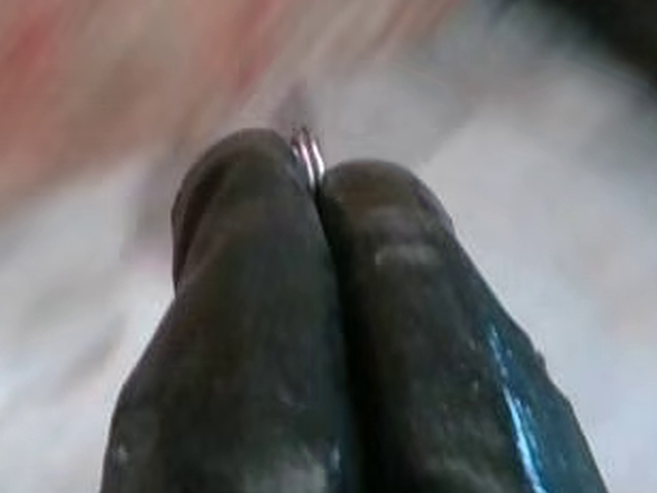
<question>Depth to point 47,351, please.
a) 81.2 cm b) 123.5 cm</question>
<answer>a) 81.2 cm</answer>
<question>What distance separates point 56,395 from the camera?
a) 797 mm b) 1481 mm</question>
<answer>a) 797 mm</answer>
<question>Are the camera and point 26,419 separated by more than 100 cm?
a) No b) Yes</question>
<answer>a) No</answer>
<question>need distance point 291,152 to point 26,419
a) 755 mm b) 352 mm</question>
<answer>a) 755 mm</answer>
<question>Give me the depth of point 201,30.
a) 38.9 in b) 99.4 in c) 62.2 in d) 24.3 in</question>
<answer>d) 24.3 in</answer>
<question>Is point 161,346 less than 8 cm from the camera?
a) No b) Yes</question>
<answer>b) Yes</answer>
